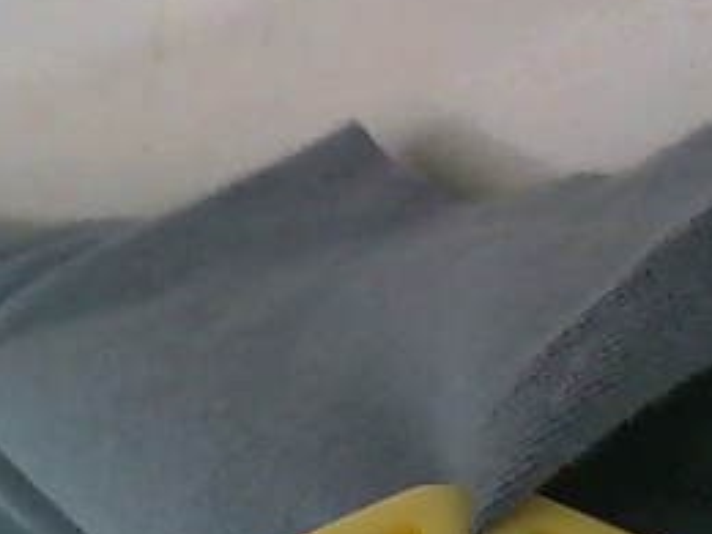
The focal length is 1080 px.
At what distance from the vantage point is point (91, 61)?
1.267 ft

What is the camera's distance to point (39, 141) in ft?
1.358

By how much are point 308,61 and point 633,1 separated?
0.352 feet

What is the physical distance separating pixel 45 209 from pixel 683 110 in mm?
260

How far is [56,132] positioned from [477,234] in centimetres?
21.2

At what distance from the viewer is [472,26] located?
10.80 inches

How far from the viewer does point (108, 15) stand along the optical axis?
0.377 meters

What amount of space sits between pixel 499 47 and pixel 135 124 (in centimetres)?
15.2

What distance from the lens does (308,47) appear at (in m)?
0.315

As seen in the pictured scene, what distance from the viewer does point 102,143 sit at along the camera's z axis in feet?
1.273

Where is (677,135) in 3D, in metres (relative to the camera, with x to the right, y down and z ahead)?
(0.074, -0.030, 0.241)

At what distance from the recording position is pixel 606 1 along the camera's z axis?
24.8cm

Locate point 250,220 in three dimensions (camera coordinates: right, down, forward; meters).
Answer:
(-0.028, -0.013, 0.293)

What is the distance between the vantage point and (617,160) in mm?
252

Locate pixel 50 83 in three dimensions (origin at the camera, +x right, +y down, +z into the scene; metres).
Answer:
(-0.112, -0.068, 0.404)

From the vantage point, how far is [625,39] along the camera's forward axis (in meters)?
0.246
